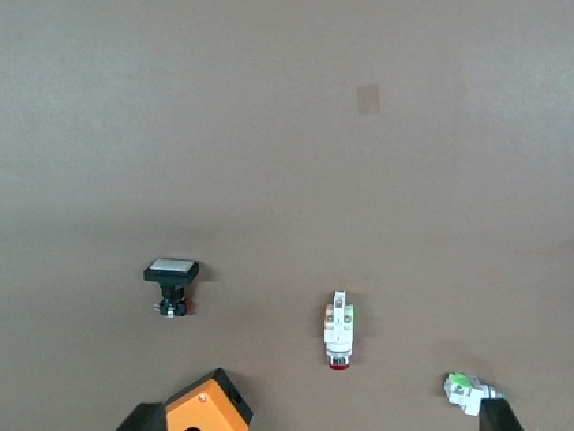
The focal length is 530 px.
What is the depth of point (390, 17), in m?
0.546
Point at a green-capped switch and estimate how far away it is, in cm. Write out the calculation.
Position in the image: (468, 393)
Edge pixels: (462, 410), (478, 380)
Apparent span = √((478 − 462)² + (410 − 380)²) = 34 px
Real span ≈ 3.7 cm
Distance = focal length × real span / apparent span = 530 × 3.7 / 34 = 57.7 cm
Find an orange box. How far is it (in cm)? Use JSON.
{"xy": [206, 423], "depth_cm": 53.5}
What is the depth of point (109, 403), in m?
0.605
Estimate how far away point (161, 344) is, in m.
0.596
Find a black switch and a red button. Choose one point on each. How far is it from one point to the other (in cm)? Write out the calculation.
Black switch: at (171, 285), depth ≈ 55.8 cm
Red button: at (341, 332), depth ≈ 55.6 cm
Gap across the image ≈ 18.7 cm
Depth gap = 55.8 − 55.6 = 0.2 cm
Distance = √(gap across the image² + depth gap²) = √(18.7² + 0.2²) = 18.7 cm
